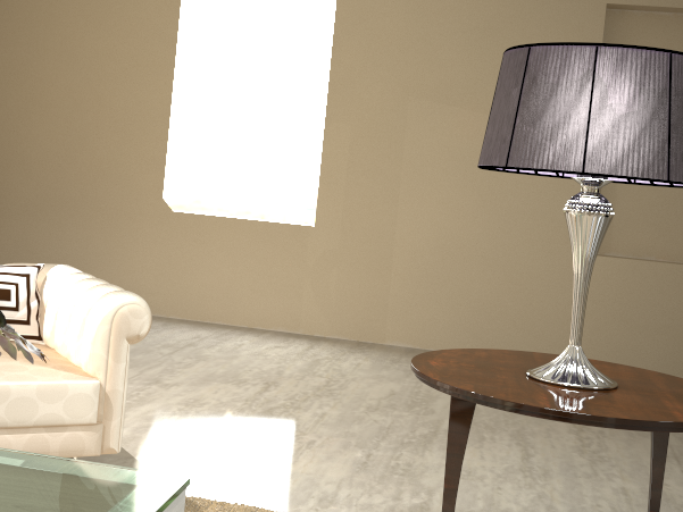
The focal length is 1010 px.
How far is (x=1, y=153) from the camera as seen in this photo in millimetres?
5827

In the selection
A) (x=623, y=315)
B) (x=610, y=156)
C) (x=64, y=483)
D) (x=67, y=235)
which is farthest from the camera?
(x=64, y=483)

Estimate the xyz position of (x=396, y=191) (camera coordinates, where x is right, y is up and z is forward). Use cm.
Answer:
(30, 36, 553)

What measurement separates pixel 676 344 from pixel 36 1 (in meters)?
4.05

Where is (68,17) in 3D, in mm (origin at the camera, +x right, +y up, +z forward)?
(-1585, 1386, 5719)

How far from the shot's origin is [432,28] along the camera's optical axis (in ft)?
17.9

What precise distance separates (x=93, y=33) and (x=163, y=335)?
186cm

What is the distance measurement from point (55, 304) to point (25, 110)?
339 cm

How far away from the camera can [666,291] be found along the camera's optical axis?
5375 mm

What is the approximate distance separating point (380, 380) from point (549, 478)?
138cm

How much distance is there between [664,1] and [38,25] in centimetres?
349

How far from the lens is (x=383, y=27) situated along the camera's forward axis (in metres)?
5.48

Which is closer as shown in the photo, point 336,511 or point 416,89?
point 336,511

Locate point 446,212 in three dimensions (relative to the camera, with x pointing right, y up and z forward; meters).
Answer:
(0.57, 0.24, 5.50)

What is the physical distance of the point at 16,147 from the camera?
581 centimetres

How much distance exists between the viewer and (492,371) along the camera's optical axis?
7.11 feet

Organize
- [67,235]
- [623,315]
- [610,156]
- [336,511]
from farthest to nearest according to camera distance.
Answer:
[67,235]
[623,315]
[336,511]
[610,156]

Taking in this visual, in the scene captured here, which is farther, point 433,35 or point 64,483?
point 64,483

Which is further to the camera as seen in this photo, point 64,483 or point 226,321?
point 64,483

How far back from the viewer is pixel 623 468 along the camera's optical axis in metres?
3.50

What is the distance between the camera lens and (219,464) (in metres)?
3.03

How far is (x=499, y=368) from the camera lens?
7.27 feet

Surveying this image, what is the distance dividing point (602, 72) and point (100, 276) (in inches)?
171
